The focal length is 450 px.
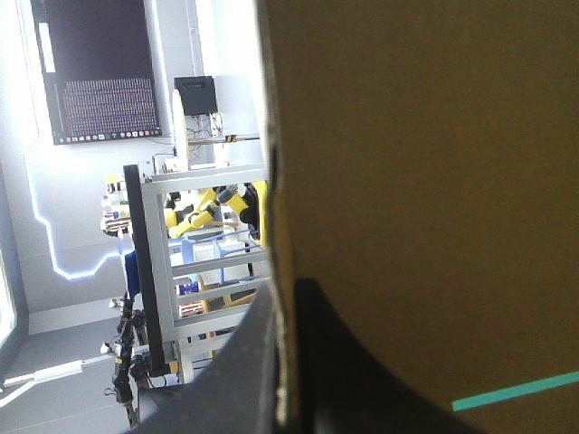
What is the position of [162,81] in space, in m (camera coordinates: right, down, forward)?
(-1.472, -1.348, 5.351)

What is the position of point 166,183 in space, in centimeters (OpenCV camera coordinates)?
(-45.3, -4.4, 168.9)

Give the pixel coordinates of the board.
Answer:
(425, 181)

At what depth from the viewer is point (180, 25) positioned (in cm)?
537.6

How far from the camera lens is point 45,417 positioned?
3.818m

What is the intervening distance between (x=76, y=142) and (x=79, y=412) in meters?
2.834

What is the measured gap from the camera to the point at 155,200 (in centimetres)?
165.9

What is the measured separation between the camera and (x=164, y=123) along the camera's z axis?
212.63 inches

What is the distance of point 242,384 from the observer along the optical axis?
0.232 feet

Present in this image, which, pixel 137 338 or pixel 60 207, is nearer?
pixel 137 338

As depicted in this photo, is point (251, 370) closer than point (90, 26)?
Yes

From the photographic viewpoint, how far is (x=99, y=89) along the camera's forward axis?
515.8cm

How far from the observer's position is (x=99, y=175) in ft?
16.990

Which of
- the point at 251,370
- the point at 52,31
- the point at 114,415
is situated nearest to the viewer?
the point at 251,370

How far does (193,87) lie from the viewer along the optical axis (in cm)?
539.9

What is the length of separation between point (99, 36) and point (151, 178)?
13.440 feet

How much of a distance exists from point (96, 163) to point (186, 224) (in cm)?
215.6

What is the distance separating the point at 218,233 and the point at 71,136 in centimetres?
210.0
